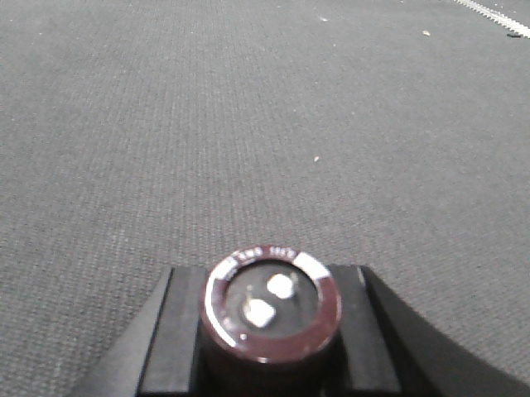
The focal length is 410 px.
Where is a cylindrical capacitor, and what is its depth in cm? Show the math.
Location: (271, 298)
Opposite edges: (201, 320), (339, 320)
Size in pixels = 339 - 201 = 138 px
Real size ≈ 2.7 cm
Distance = focal length · real size / size in pixels = 410 · 2.7 / 138 = 8.0 cm
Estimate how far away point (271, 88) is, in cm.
26.7
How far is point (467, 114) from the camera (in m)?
0.272
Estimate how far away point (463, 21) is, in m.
0.453
